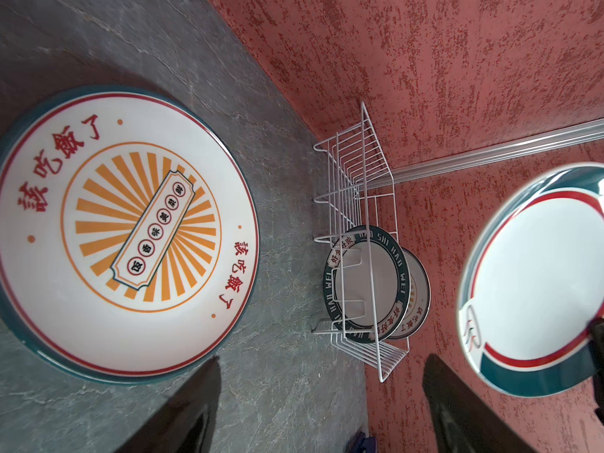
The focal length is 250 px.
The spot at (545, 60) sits 39 cm from the camera.
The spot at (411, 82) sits 45 cm from the camera.
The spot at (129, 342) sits 18 cm from the camera.
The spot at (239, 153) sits 33 cm from the camera.
